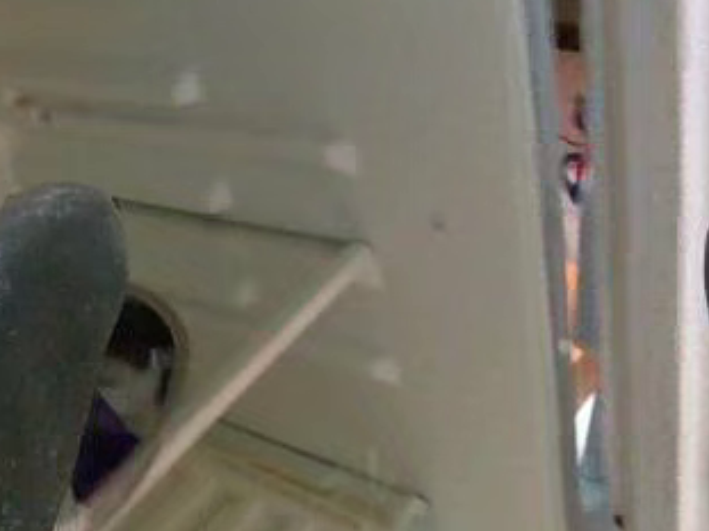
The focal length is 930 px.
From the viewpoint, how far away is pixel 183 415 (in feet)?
1.222

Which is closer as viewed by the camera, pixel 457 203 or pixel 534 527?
pixel 457 203

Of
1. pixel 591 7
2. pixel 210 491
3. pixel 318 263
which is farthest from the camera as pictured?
pixel 210 491

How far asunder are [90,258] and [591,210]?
1.028ft

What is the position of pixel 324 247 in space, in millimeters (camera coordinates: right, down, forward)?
(-15, -10, 466)

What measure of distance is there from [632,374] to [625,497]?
84mm

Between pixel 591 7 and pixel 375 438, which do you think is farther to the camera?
pixel 375 438

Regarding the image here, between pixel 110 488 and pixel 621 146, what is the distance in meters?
0.225

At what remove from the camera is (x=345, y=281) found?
0.454 m

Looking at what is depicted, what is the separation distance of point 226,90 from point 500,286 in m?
0.159

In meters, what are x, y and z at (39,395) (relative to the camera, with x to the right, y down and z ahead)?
(-0.026, 0.011, 0.079)

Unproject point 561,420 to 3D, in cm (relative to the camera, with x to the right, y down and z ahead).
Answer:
(10.2, 7.5, 46.4)

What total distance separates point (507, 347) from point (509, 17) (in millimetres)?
169

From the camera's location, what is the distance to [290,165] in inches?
17.59

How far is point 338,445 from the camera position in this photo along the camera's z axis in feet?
1.851

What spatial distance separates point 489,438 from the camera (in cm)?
49.3

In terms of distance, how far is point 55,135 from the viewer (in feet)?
1.737

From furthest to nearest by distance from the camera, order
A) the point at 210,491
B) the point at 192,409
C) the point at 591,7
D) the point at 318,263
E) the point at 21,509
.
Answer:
the point at 210,491, the point at 318,263, the point at 192,409, the point at 591,7, the point at 21,509

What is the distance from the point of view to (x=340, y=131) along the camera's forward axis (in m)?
0.418

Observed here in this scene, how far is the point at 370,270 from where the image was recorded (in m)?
0.462

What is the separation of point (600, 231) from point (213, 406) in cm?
17.4

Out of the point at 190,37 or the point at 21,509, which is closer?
the point at 21,509

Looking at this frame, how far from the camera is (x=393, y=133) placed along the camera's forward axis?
15.88 inches
